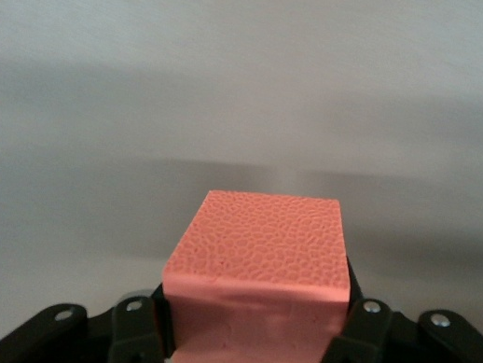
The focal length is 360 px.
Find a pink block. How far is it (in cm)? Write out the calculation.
Location: (257, 277)
Edge pixels: (163, 278), (348, 278)
Span in pixels = 348 - 163 = 185 px
Actual span ≈ 5.8 cm
Depth = focal length * actual span / span in pixels = 360 * 5.8 / 185 = 11.3 cm
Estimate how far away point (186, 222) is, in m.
0.26
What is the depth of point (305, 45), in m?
0.23
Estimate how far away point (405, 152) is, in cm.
24.9
